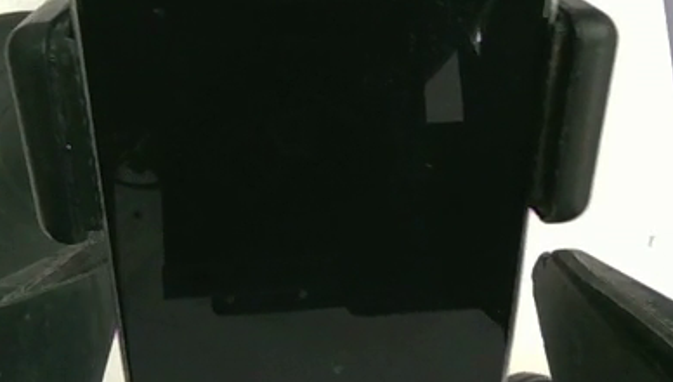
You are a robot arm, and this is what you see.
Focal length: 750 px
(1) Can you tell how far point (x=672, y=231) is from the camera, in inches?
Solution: Close to 23.6 in.
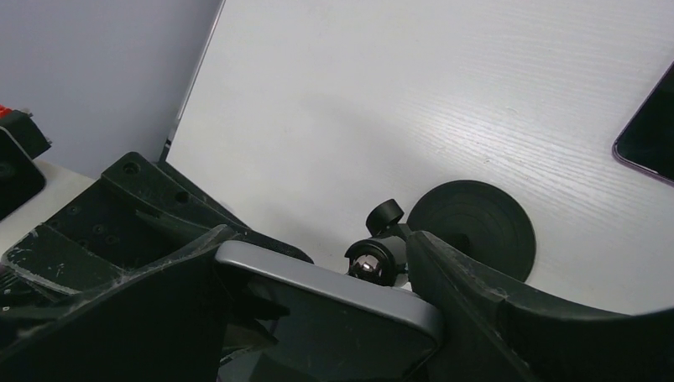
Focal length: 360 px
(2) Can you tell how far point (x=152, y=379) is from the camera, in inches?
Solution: Close to 3.0 in.
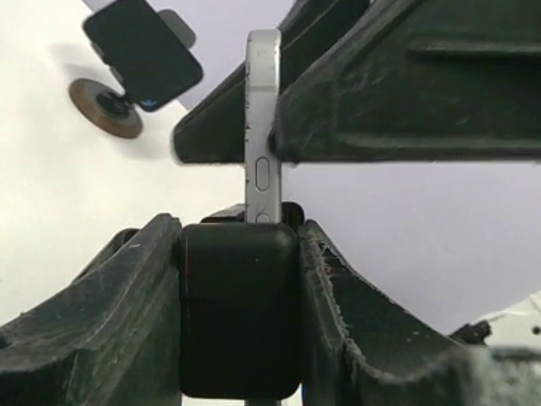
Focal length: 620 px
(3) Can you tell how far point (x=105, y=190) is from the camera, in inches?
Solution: Close to 22.4 in.
